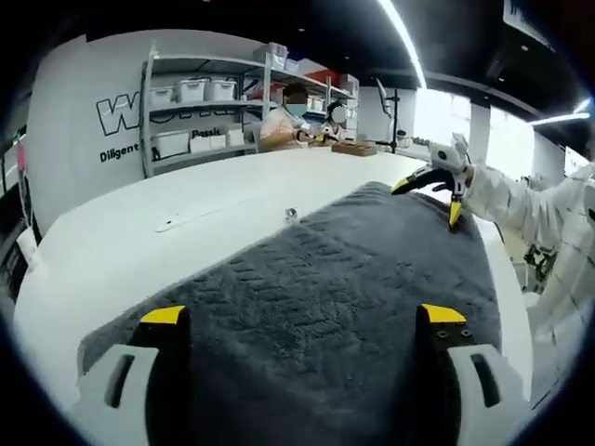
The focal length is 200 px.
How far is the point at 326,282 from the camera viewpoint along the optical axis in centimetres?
18.9

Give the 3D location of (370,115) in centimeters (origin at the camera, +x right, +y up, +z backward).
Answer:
(194.2, 303.0, -469.8)

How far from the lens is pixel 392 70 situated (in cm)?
337.1

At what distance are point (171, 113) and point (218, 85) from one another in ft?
2.41

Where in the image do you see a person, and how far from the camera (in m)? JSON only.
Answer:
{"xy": [284, 116], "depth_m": 1.399}

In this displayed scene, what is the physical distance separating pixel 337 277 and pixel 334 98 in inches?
193.86

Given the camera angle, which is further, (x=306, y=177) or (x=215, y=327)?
(x=306, y=177)

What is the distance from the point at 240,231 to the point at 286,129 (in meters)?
1.34

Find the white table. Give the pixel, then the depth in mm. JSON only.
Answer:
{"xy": [139, 232], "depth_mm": 258}

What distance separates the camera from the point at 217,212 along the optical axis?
339mm

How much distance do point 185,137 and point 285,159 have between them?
1631 millimetres

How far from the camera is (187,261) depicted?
0.21 m

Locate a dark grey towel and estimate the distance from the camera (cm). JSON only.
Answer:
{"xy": [344, 279], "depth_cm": 19.4}

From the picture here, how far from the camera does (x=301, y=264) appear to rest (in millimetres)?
215

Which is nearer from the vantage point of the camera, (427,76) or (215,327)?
(215,327)

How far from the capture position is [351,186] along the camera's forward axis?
1.651ft

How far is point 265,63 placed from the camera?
1903 millimetres

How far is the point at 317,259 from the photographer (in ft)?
0.73

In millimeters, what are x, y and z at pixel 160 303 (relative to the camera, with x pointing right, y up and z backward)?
(-138, -78, -144)

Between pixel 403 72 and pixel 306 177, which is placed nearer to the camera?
pixel 306 177
